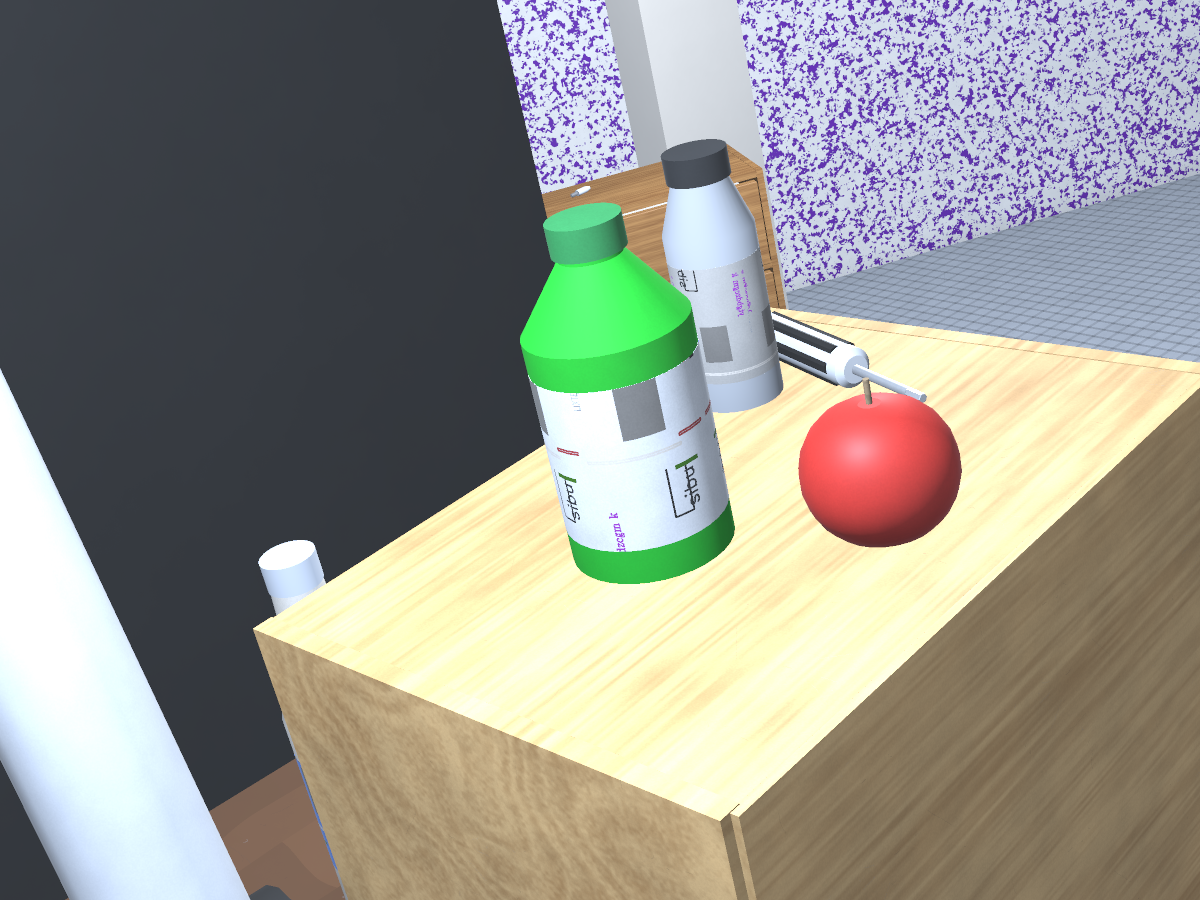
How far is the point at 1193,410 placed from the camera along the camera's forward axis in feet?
2.270

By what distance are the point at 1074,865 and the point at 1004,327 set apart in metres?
2.634

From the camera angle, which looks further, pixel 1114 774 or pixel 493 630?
pixel 1114 774

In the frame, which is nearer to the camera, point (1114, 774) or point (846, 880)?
point (846, 880)

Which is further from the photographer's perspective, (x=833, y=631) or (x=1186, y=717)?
(x=1186, y=717)

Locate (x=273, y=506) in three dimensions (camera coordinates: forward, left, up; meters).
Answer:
(1.251, 0.250, -0.043)

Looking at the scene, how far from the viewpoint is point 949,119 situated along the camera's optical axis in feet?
11.674

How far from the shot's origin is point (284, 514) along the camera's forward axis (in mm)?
1258

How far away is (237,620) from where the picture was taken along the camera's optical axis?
1252 mm

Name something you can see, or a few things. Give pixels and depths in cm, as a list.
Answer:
- screwdriver (829, 356): 75.9 cm

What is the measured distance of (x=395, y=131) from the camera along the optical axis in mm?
1249

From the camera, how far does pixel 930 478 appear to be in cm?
59.9

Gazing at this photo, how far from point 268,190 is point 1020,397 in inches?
25.92

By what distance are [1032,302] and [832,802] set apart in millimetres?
2894

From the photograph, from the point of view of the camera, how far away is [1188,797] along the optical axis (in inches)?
29.75

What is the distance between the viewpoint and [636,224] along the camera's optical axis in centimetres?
218.5

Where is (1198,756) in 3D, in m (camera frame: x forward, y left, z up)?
(0.756, -0.277, -0.142)

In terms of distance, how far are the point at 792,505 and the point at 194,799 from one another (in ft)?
0.887
